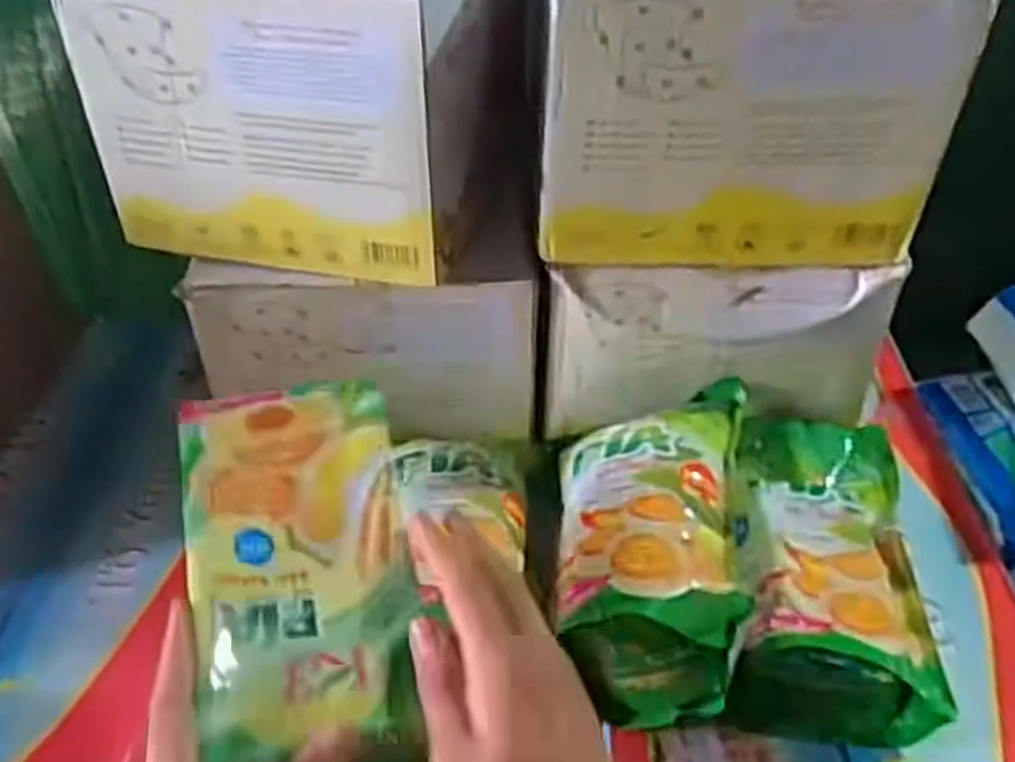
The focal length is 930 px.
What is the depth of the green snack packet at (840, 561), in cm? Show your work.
Endpoints: (844, 425), (844, 745)
True size ≈ 21.4 cm
Size in pixels = 745 − 425 = 320 px
Distance = focal length × true size ÷ size in pixels = 930 × 21.4 ÷ 320 = 62.2 cm
